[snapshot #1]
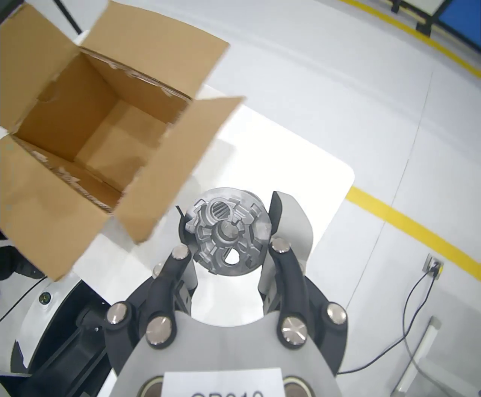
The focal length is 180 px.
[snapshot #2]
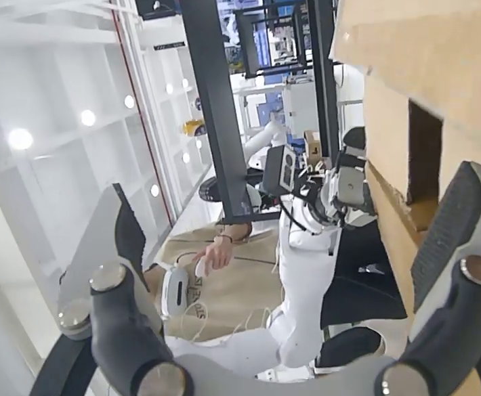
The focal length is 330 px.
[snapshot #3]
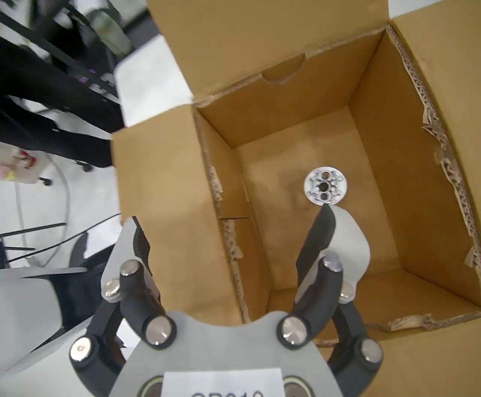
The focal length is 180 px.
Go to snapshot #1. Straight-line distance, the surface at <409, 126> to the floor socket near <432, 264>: 885 millimetres.
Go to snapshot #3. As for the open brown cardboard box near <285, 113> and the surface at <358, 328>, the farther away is the open brown cardboard box near <285, 113>.
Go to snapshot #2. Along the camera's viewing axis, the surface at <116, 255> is 98 millimetres out.
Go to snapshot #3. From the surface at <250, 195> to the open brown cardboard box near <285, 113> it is 160 millimetres.
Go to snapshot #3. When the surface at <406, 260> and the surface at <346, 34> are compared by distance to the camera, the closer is the surface at <346, 34>.
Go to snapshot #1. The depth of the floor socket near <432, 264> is 933 millimetres.
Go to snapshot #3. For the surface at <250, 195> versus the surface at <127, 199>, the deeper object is the surface at <250, 195>.
